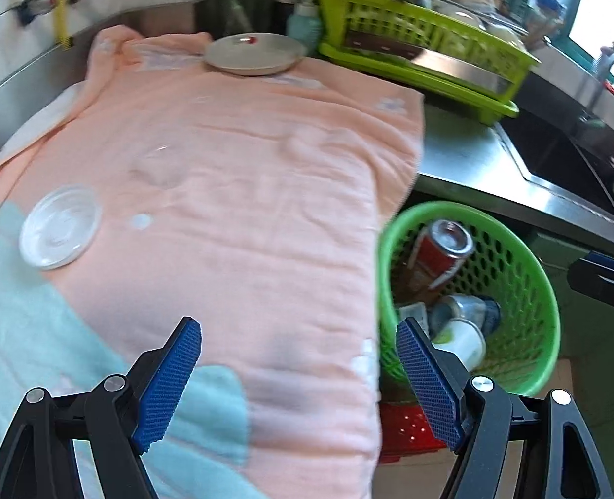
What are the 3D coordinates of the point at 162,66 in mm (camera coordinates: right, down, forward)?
(-272, -345, 451)

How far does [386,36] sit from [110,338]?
0.53 metres

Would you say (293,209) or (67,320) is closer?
(67,320)

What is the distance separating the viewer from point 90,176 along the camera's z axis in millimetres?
272

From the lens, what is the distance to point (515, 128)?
695mm

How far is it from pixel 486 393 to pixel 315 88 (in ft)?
1.56

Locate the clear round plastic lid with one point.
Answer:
(61, 232)

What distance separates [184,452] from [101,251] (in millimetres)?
180

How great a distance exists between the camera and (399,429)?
1.410 feet

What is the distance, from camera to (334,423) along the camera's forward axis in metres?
0.18

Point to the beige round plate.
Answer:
(255, 53)

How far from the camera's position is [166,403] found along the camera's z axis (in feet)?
0.26

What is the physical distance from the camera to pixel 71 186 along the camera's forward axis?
0.786ft

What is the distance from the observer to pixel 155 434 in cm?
6.6

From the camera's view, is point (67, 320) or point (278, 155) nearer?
point (67, 320)

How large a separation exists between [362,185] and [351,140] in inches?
2.85

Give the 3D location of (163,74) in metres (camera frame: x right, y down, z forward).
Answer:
(-0.247, -0.302, 0.422)

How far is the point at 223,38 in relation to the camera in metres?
0.47

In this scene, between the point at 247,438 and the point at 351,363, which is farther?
the point at 351,363

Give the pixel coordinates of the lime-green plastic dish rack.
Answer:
(332, 18)
